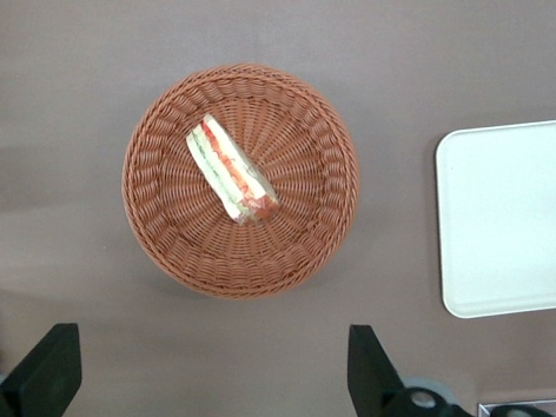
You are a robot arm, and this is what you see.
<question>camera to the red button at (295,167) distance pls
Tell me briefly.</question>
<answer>I don't see a red button.</answer>
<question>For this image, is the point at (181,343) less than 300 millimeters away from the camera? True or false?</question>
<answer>false</answer>
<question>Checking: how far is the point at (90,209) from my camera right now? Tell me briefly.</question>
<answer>610 millimeters from the camera.</answer>
